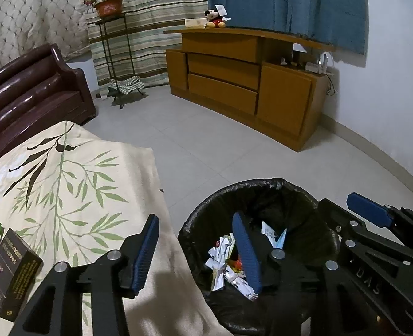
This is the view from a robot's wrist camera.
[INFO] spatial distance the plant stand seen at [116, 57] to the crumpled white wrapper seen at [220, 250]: 207 cm
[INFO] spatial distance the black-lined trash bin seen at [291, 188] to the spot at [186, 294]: 24 cm
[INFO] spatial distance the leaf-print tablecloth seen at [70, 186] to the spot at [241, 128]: 126 cm
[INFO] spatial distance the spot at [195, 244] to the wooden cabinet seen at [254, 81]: 107 cm
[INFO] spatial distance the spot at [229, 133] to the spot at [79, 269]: 127 cm
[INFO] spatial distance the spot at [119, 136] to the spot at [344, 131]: 180 cm
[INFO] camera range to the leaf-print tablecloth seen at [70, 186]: 18 cm
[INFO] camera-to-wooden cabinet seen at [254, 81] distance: 106 cm
